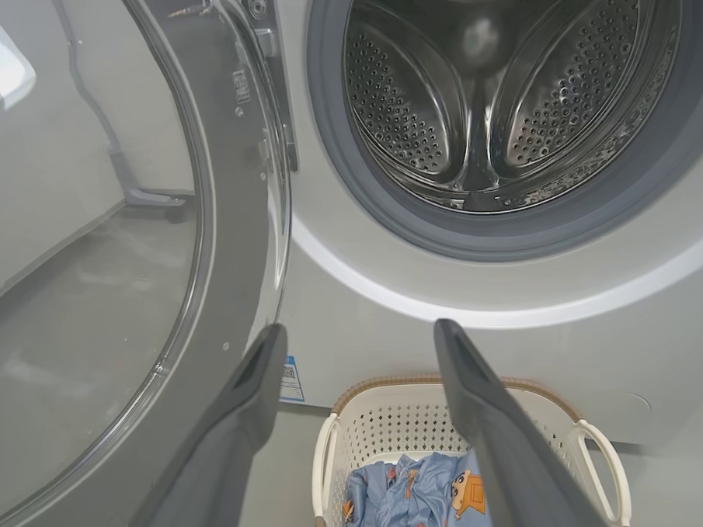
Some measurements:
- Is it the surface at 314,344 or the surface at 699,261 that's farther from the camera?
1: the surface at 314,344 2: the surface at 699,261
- 1
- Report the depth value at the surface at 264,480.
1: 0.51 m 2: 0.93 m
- 1
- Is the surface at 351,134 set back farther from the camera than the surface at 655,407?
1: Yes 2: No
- 2
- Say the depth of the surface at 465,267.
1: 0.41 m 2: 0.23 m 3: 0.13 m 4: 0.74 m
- 1
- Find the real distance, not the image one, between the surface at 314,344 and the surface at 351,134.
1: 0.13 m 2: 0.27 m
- 2
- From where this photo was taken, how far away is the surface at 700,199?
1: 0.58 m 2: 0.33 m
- 2
